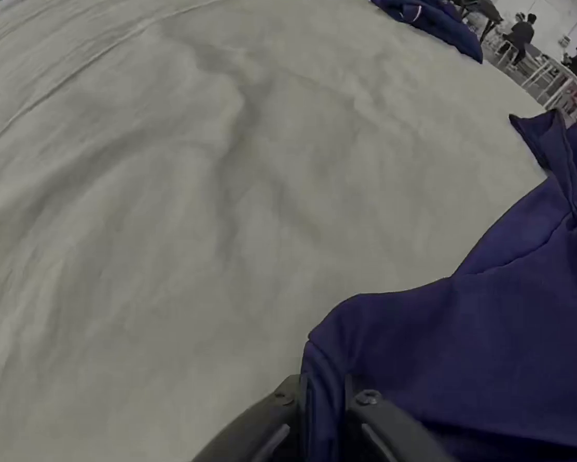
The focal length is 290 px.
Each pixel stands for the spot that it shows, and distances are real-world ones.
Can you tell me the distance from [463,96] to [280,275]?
1.222 feet

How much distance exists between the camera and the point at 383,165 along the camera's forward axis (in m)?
0.189

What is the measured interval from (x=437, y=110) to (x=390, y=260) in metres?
0.213

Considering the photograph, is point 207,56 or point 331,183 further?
point 207,56

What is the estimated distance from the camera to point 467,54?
565mm

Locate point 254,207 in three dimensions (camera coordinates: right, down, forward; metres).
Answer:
(-0.017, -0.012, 0.148)

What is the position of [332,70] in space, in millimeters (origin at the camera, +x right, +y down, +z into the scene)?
(37, -151, 252)

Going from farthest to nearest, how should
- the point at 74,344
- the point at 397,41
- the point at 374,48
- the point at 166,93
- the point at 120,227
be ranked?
1. the point at 397,41
2. the point at 374,48
3. the point at 166,93
4. the point at 120,227
5. the point at 74,344

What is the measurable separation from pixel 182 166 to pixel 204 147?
18 millimetres

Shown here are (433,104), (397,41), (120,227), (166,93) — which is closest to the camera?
(120,227)

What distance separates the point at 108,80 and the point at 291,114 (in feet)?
0.468

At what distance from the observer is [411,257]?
155 mm

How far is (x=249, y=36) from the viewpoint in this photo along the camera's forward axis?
0.852 ft

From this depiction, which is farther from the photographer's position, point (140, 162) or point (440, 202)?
point (440, 202)

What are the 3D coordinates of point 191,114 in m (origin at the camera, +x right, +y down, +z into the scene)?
(-0.062, -0.073, 0.173)

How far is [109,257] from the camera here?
119mm

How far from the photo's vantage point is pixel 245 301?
12.5 centimetres

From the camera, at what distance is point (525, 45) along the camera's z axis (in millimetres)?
4041

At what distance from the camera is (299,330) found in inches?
4.82

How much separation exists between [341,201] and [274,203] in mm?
38

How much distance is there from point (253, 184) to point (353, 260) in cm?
6.5

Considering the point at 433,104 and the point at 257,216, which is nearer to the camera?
the point at 257,216

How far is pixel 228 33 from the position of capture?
0.255m
